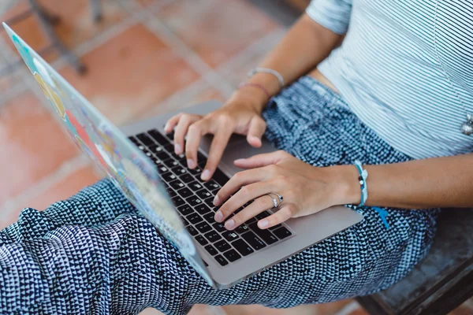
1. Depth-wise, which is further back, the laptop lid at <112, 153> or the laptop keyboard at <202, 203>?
laptop keyboard
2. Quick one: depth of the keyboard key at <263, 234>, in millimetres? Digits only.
876
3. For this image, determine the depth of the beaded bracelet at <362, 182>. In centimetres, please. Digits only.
91.5
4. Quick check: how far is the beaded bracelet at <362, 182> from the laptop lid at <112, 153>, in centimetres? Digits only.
32.4
